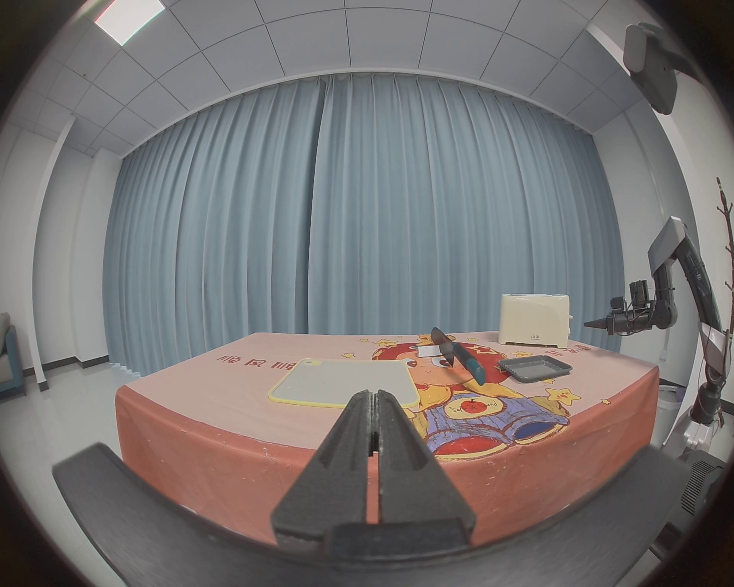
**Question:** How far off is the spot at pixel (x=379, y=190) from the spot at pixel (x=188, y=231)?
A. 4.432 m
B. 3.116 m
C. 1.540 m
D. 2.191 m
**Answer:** C.

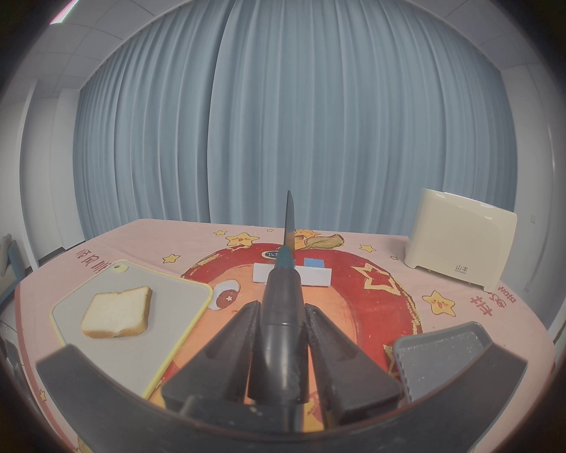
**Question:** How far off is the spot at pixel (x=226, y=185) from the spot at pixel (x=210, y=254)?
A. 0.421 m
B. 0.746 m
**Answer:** B.

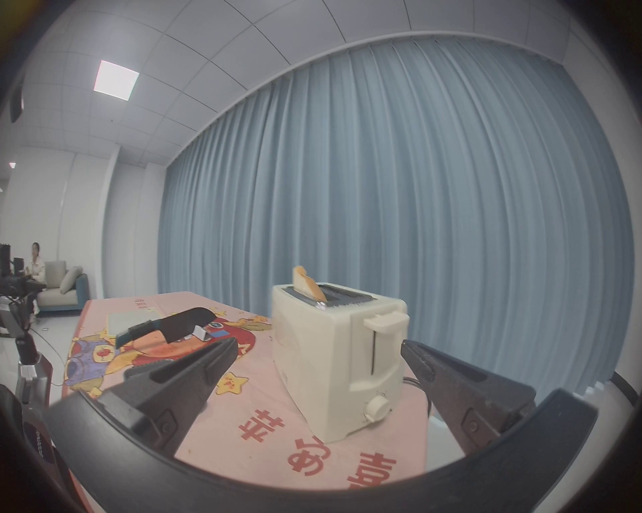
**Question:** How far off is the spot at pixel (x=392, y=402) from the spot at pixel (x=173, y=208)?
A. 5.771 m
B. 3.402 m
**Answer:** B.

